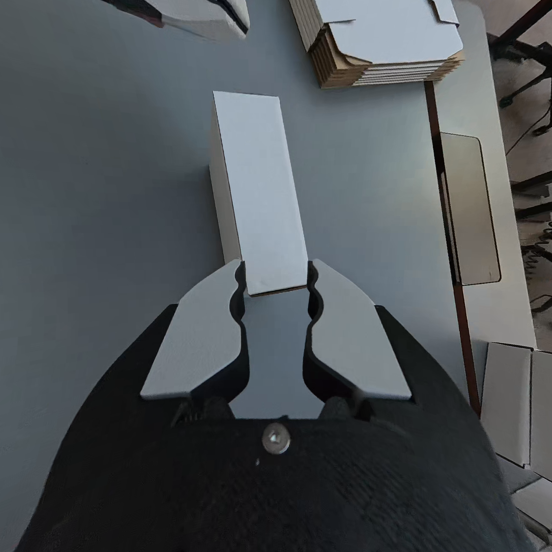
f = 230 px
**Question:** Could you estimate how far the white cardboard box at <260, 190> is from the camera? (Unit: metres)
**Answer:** 0.175 m

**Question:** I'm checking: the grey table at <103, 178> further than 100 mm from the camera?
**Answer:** Yes

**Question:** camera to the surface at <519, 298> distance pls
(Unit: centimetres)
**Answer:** 40.9 cm

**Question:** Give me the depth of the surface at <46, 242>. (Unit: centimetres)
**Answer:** 21.9 cm

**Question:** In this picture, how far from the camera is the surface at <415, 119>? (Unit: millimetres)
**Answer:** 374 mm

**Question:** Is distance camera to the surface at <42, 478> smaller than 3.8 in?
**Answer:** No

